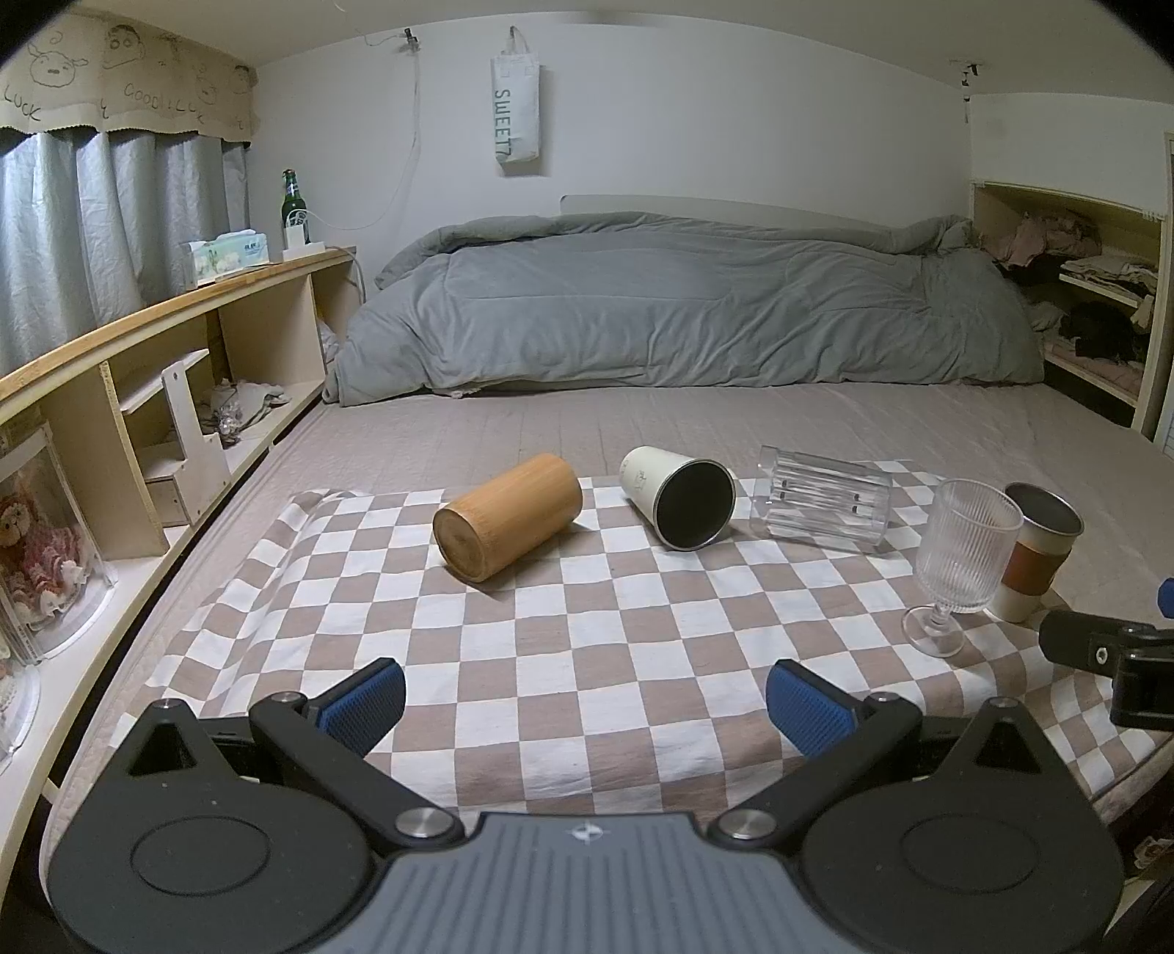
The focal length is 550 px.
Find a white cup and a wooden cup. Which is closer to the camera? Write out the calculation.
White cup: at (682, 494), depth: about 47.5 cm
Wooden cup: at (499, 521), depth: about 43.1 cm
Compare the depths: 43.1 < 47.5
Closer: wooden cup
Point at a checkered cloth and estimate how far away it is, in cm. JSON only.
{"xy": [601, 677], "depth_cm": 36.2}
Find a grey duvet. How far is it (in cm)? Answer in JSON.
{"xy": [617, 296], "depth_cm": 109.4}
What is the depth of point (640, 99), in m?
1.110
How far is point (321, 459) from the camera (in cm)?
80.8
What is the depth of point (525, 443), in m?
0.877
